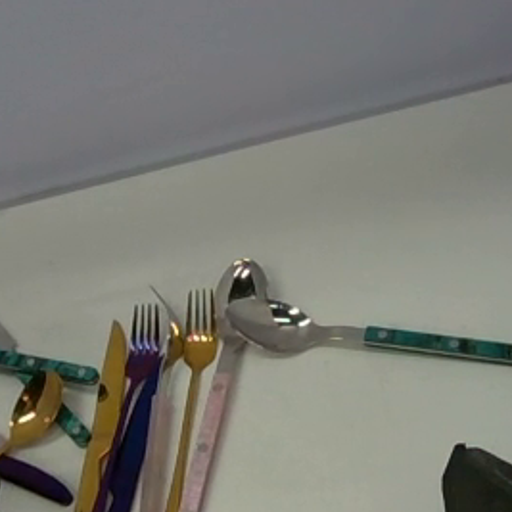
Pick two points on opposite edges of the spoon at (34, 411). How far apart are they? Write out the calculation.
Actual size ≈ 5.8 cm
Edge pixels: (16, 448), (54, 372)
Apparent size = √((54 - 16)² + (448 - 372)²) = 85 px
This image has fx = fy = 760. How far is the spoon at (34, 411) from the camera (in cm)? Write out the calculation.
Distance = focal length · actual size / apparent size = 760 · 5.8 / 85 = 51.9 cm
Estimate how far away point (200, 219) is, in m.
0.63
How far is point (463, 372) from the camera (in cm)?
47.7
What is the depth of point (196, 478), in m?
0.47
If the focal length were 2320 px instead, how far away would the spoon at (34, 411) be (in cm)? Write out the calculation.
Distance = focal length · actual size / apparent size = 2320 · 5.8 / 85 = 158.3 cm
